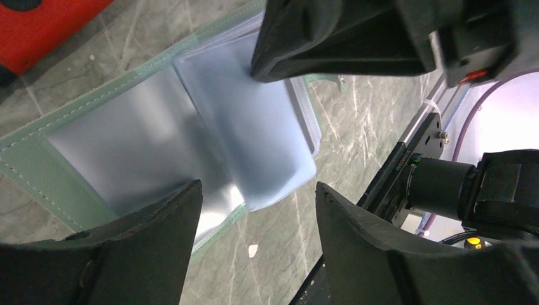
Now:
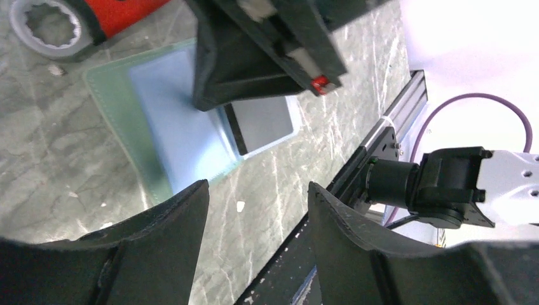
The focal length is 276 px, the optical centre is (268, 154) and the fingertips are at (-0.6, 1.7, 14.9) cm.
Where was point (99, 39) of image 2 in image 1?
[3, 80]
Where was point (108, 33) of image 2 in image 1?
[16, 68]
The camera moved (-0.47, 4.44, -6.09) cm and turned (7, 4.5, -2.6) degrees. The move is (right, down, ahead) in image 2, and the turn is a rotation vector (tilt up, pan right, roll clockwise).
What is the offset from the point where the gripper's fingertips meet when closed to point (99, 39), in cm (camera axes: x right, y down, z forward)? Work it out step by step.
Match in image 1: (3, 80)
Lens distortion: small
Without the rotation = (3, 80) rotated by (-7, -4.5, 2.6) degrees = (-30, 98)
Disparity in x = -30 - 99 = -129 px
Pixels from centre = -30 - 268 = -298 px
Depth = (focal length * move right - pixels from centre * move ahead) / disparity = (276 * (-0.47) - (-298) * (-6.09)) / (-129) = (-129.72 - 1814.82) / (-129) = -1944.54 / (-129) = 15.1 cm
Right of the camera ≈ -9.5 cm
Down from the camera ≈ -6.4 cm
From the fingertips = (right, down, depth) - fingertips = (-9.5, -6.4, 15.1) - (-0.6, 1.7, 14.9) = (-8.9, -8.1, 0.2) cm
Between the fingers? no
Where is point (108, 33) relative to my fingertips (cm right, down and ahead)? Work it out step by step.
Match in image 1: (16, 68)
Lens distortion: small
Without the rotation = (16, 68) rotated by (-7, -4.5, 2.6) degrees = (-13, 86)
Disparity in x = -13 - 108 = -121 px
Pixels from centre = -13 - 268 = -281 px
Depth = (focal length * move right - pixels from centre * move ahead) / disparity = (276 * (-0.47) - (-281) * (-6.09)) / (-121) = (-129.72 - 1711.29) / (-121) = -1841.01 / (-121) = 15.2 cm
Right of the camera ≈ -9.0 cm
Down from the camera ≈ -6.7 cm
From the fingertips = (right, down, depth) - fingertips = (-9.0, -6.7, 15.2) - (-0.6, 1.7, 14.9) = (-8.4, -8.4, 0.3) cm
Between the fingers? no
